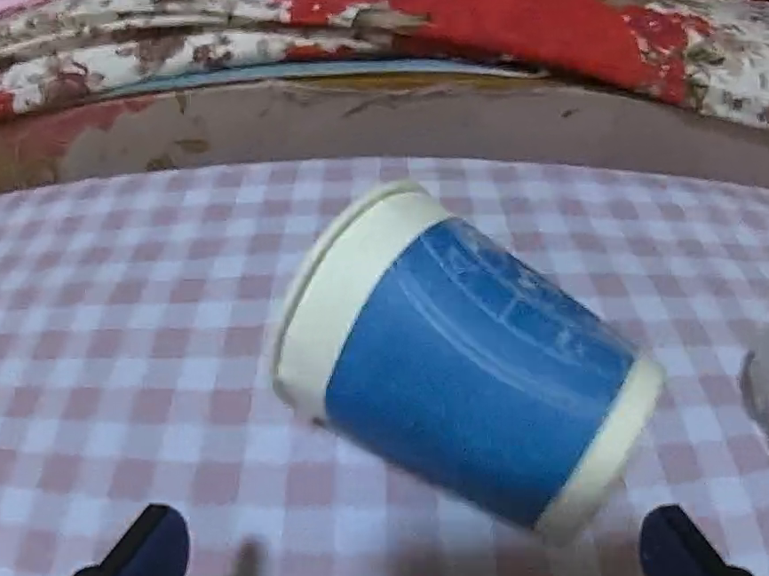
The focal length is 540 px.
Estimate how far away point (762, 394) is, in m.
0.169
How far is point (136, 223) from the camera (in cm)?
24.3
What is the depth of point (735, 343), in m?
0.196
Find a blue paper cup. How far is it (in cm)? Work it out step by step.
Position in the image: (437, 352)
Endpoints: (302, 266), (632, 450)
Size in the image = √((632 − 302)² + (450 − 266)²) = 378 px
Actual size ≈ 8.4 cm
Distance = focal length × actual size / size in the image = 540 × 8.4 / 378 = 12.0 cm
